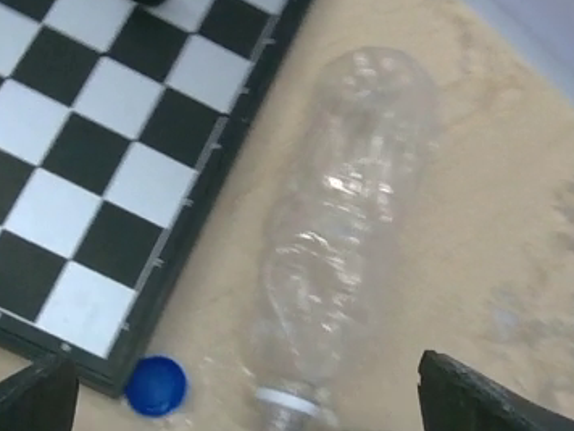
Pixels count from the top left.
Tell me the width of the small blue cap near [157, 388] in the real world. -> 2.8 centimetres.
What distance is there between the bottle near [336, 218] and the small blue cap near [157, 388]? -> 13.9 centimetres.
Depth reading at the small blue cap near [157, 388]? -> 30.7 centimetres.
